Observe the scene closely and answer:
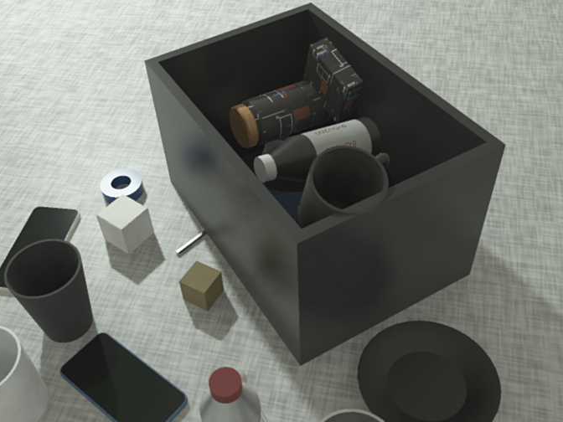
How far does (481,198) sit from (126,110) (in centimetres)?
65.8

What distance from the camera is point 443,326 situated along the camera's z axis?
0.776 meters

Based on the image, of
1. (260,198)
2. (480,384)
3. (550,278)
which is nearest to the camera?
(260,198)

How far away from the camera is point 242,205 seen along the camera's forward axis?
71.1cm

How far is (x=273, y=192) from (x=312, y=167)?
23.4 cm

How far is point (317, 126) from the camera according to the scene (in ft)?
3.404

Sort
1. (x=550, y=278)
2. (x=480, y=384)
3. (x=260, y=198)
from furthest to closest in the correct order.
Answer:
1. (x=550, y=278)
2. (x=480, y=384)
3. (x=260, y=198)

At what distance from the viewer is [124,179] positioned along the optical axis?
3.248ft

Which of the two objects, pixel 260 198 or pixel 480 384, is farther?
pixel 480 384

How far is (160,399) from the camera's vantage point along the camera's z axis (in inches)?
28.74

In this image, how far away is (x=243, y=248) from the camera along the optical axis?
779 millimetres

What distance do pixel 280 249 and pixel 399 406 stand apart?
0.231 m

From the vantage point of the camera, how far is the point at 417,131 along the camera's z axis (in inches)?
31.52

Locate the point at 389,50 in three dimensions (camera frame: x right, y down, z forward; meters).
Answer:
(0.205, -0.304, 1.229)

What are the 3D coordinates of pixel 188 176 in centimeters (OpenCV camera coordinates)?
(-12.7, -4.8, 87.7)

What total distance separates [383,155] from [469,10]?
76.9cm

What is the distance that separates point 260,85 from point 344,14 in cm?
46.3

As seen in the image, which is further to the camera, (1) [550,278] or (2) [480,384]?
(1) [550,278]

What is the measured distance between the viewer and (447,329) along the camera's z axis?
2.539 ft

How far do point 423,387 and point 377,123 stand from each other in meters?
0.348

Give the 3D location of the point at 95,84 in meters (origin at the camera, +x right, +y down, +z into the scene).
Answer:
(-0.349, -0.239, 1.194)

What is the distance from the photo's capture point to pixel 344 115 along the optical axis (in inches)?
34.53
